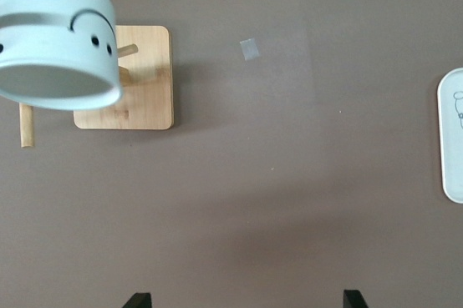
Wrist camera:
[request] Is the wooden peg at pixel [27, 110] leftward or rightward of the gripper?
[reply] left
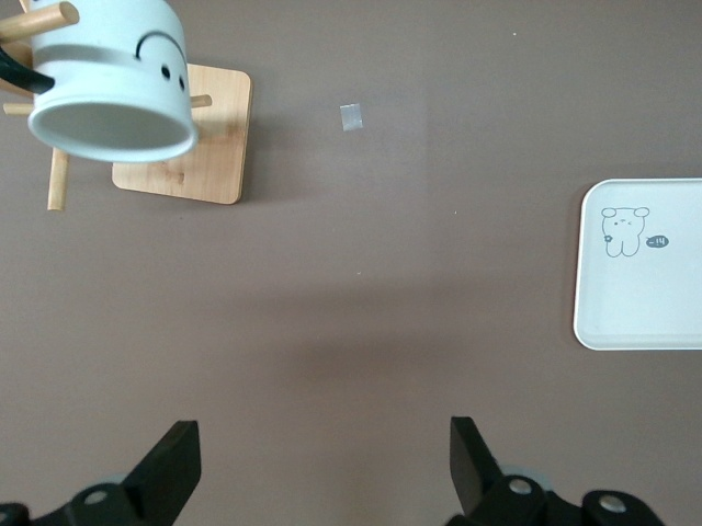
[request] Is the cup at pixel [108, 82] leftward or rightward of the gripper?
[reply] left
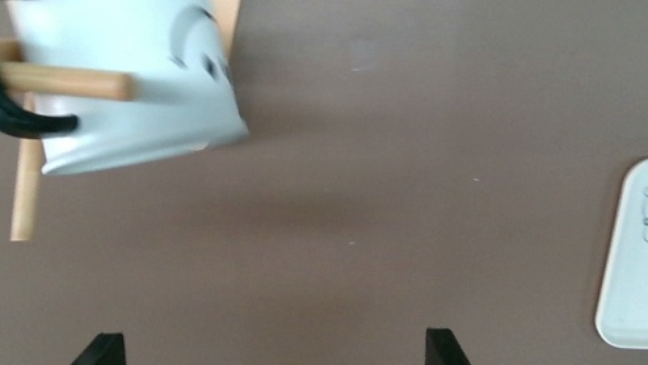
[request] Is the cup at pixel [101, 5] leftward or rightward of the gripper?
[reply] left
